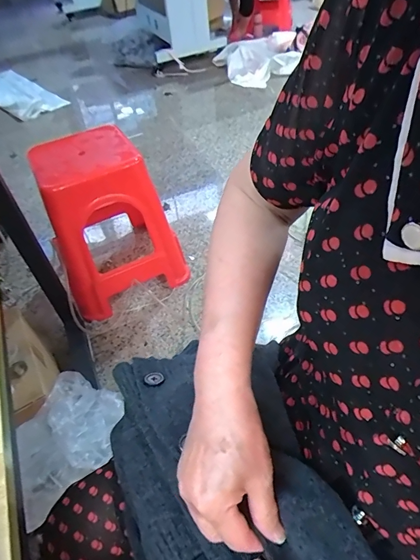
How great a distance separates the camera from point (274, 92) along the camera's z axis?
99.42 inches

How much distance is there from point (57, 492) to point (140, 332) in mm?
546

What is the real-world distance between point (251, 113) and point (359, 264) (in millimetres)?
2454

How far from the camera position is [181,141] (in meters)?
2.242

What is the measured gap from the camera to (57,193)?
1.043 metres

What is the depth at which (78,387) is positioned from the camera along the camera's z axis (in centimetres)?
94.4

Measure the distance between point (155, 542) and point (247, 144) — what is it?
210.9 centimetres

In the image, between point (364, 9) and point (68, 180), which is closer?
point (364, 9)

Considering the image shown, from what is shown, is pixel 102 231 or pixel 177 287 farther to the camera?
pixel 102 231

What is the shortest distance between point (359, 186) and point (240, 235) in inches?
5.76

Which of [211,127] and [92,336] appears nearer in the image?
[92,336]

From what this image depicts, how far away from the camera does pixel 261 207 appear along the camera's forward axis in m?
0.330

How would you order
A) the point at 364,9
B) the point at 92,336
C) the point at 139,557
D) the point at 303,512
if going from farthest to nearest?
the point at 92,336, the point at 139,557, the point at 303,512, the point at 364,9

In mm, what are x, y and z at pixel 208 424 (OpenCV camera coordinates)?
(-1, 102, 266)

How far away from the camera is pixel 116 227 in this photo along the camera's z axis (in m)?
1.814

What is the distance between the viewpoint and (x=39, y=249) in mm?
1391

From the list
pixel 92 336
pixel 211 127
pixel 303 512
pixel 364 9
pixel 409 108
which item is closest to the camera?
pixel 409 108

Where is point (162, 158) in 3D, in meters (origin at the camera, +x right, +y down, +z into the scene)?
(-0.257, -0.664, 2.046)

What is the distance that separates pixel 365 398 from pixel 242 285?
0.418 ft

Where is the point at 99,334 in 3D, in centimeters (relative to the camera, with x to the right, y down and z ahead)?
(-38.3, 18.8, 130.2)

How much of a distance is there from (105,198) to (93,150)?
145 millimetres

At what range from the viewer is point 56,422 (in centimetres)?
85.4

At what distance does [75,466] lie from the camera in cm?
82.3
